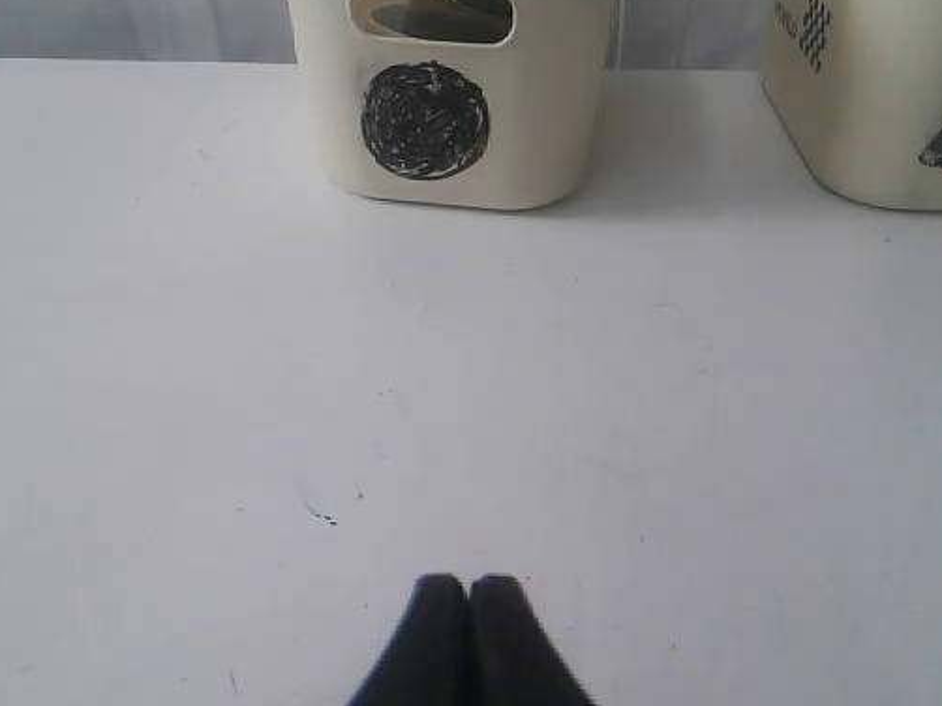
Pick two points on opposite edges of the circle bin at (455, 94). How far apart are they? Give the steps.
Real span ~ 14.8 cm
Edges: (310, 98), (597, 98)
Span in pixels = 597 - 310 = 287 px
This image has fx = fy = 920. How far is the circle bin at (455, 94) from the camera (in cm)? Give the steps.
Depth = focal length * real span / span in pixels = 920 * 14.8 / 287 = 47.4 cm
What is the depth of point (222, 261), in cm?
46.4
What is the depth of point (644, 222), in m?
0.504
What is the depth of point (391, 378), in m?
0.393
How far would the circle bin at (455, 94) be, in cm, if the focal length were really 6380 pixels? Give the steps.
Depth = focal length * real span / span in pixels = 6380 * 14.8 / 287 = 329.0 cm
